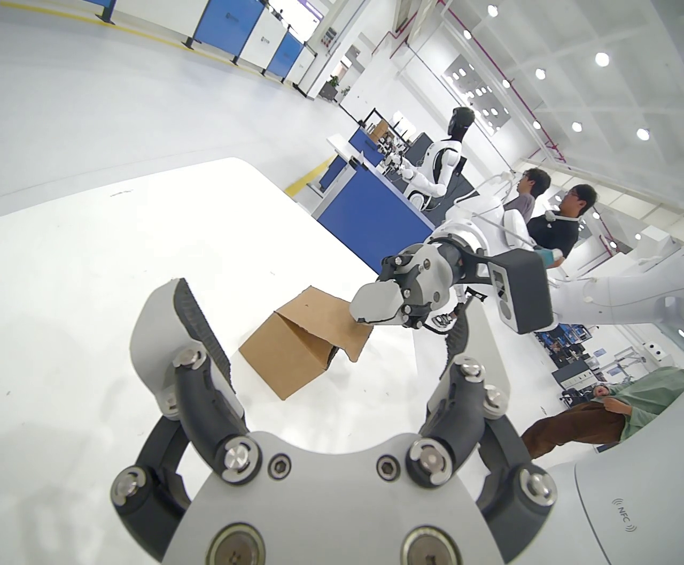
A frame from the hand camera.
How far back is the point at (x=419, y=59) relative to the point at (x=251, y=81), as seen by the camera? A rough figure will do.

1.4 meters

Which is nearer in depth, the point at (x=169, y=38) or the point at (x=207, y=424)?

The point at (x=207, y=424)

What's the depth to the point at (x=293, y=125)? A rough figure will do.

4.1 meters

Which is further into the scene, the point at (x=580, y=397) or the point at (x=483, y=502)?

The point at (x=580, y=397)

